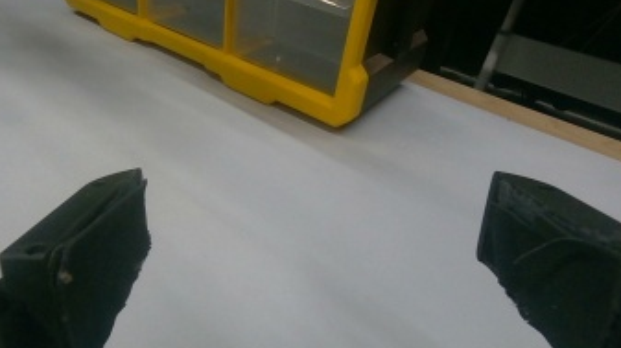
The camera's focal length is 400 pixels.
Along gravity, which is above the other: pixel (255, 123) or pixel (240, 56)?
Pixel (240, 56)
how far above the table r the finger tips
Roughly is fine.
95 millimeters
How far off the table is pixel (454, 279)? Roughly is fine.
0 millimeters
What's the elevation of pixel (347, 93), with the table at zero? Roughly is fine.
40 millimeters
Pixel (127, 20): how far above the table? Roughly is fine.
24 millimeters
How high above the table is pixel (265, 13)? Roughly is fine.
72 millimeters
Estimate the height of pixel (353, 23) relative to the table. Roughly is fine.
88 millimeters
